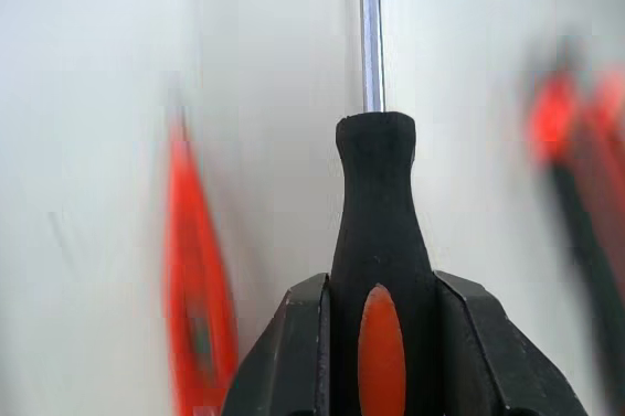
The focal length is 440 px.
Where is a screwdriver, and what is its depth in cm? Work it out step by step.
Location: (380, 332)
Edge pixels: (333, 259), (427, 258)
Span in pixels = √((427 - 333)² + (259 - 258)²) = 94 px
Physical span ≈ 1.8 cm
Distance = focal length × physical span / span in pixels = 440 × 1.8 / 94 = 8.4 cm
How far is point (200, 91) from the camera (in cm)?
12.9
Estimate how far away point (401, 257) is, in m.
0.082
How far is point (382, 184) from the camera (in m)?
0.086
